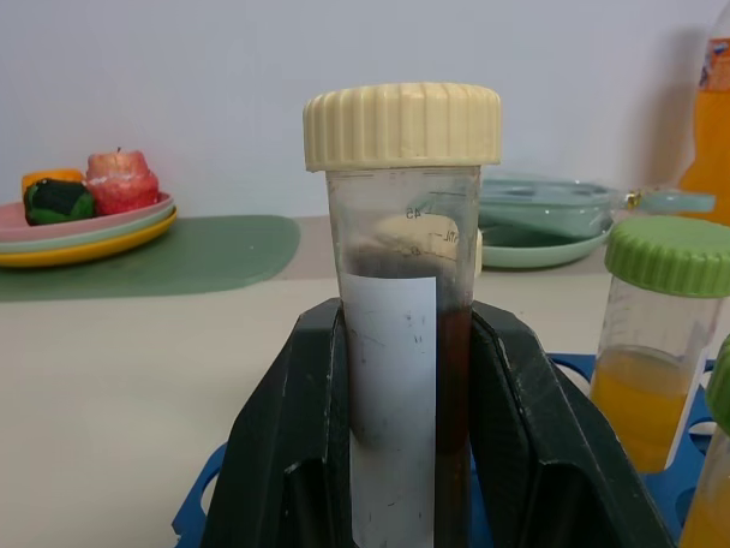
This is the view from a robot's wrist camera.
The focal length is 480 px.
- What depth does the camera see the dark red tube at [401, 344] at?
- 7.9 cm.
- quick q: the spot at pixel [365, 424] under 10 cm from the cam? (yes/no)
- Yes.
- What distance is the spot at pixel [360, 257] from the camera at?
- 8.0 cm.
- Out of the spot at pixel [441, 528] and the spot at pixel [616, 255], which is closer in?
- The spot at pixel [441, 528].
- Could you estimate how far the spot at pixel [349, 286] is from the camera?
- 8.3 cm.
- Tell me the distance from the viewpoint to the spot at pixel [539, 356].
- 7.2 cm.
